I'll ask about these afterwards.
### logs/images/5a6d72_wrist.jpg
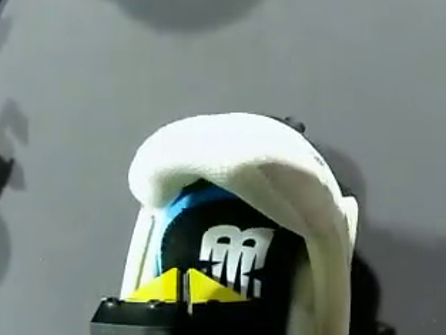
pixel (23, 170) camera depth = 0.231 meters.
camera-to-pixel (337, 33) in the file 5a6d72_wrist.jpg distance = 0.189 meters.
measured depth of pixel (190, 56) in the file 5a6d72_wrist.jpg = 0.213 meters.
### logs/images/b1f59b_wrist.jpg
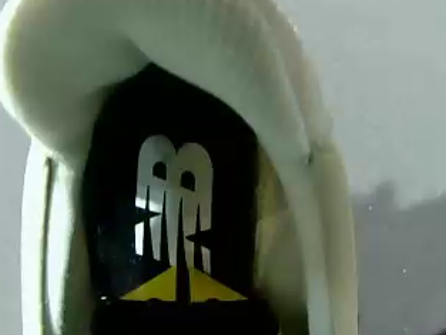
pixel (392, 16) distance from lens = 0.156 meters.
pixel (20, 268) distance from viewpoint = 0.136 meters.
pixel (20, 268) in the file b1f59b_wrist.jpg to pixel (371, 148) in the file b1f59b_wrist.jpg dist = 0.203 meters.
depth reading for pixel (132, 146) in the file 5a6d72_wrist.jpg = 0.207 meters.
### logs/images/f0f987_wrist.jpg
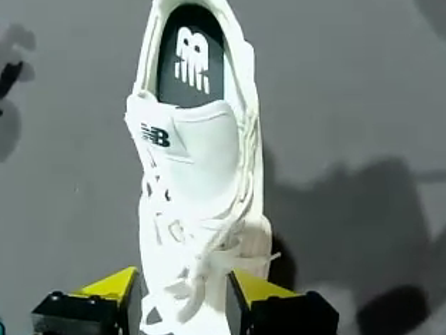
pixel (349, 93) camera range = 0.278 meters.
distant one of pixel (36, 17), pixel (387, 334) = Pixel (36, 17).
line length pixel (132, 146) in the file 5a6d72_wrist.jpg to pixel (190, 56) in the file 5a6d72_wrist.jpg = 0.079 meters.
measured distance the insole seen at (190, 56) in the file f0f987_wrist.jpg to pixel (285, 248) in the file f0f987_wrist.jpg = 0.189 meters.
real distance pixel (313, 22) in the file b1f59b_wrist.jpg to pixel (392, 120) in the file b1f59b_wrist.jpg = 0.071 meters.
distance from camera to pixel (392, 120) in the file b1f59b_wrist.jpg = 0.147 meters.
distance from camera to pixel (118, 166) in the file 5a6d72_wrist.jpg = 0.205 meters.
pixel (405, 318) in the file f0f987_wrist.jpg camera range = 0.246 meters.
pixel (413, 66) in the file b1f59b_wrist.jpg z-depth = 0.152 meters.
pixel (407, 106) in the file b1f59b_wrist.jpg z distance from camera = 0.148 meters.
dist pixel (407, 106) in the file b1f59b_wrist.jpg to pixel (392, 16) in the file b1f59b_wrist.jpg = 0.063 meters.
